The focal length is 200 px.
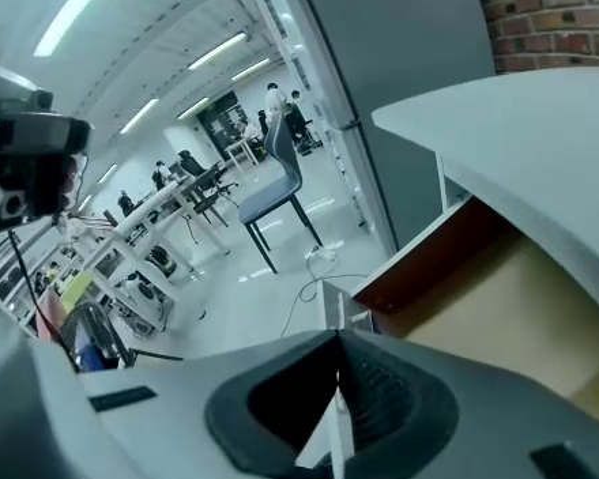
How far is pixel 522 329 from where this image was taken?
0.477 feet

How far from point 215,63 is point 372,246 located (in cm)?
493.0

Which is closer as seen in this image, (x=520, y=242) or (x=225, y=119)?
(x=520, y=242)

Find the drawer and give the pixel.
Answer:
(535,313)

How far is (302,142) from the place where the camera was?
3.385 m

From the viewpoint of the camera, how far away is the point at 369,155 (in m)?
0.550

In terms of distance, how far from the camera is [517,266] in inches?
7.14

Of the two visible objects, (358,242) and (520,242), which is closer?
(520,242)

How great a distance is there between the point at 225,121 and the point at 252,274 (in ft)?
13.542

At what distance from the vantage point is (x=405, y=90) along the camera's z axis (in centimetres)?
42.8

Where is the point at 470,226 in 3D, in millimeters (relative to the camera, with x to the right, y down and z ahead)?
(233, -17, 223)

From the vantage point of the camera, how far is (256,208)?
1.169m

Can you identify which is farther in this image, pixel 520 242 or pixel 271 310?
pixel 271 310

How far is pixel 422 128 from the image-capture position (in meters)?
0.130

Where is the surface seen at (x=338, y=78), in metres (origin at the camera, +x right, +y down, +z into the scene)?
(0.080, -0.407, 0.432)

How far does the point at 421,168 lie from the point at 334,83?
0.365 meters

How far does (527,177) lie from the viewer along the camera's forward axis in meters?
0.058

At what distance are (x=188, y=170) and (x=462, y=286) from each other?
12.965ft
